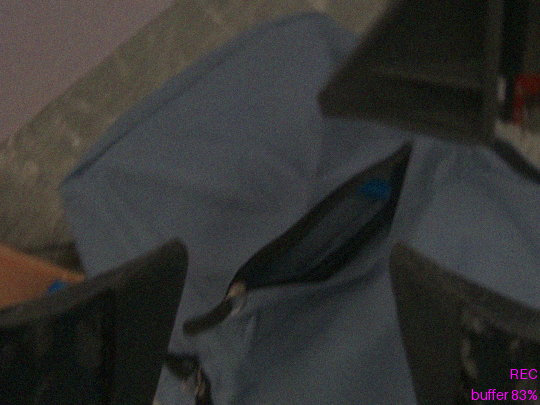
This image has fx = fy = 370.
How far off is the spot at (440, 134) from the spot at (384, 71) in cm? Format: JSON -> {"answer_cm": 3.3}
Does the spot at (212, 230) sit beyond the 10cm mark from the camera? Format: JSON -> {"answer": true}
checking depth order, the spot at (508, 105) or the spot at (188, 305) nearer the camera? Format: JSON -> {"answer": "spot at (508, 105)"}
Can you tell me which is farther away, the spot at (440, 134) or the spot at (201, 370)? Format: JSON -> {"answer": "spot at (201, 370)"}
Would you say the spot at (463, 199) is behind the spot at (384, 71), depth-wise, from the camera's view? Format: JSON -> {"answer": true}
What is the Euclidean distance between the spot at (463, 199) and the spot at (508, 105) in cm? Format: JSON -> {"answer_cm": 17.8}
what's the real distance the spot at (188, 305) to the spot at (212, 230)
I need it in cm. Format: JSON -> {"answer_cm": 5.7}
